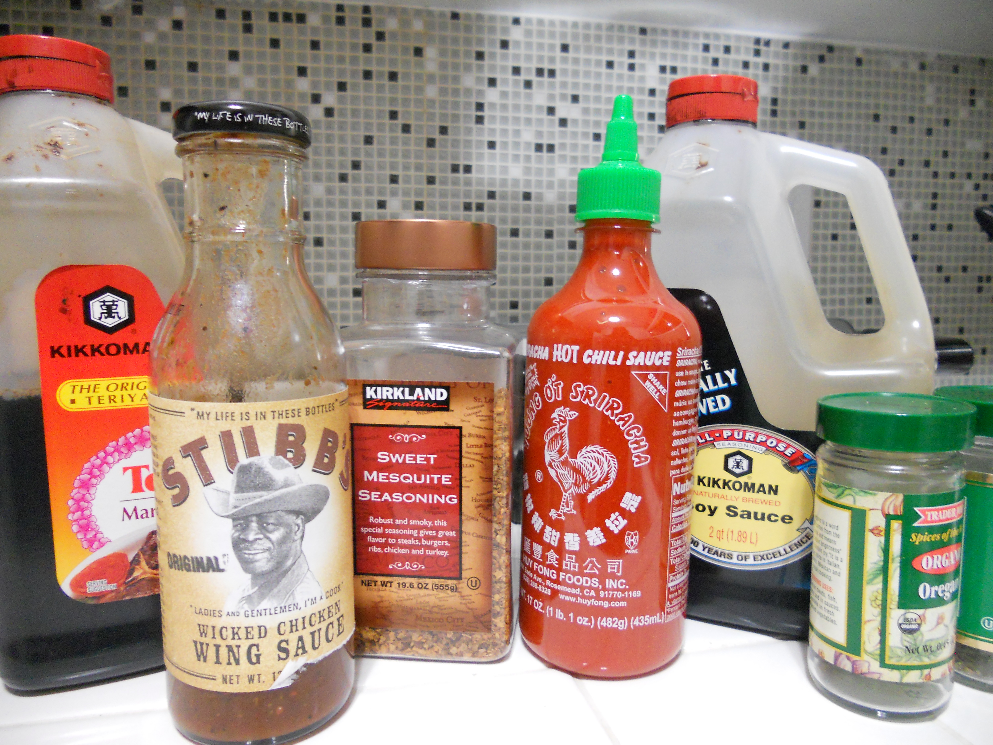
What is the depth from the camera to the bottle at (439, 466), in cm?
32.7
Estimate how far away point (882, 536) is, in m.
0.259
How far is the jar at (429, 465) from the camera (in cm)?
32.7
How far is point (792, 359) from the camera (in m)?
0.317
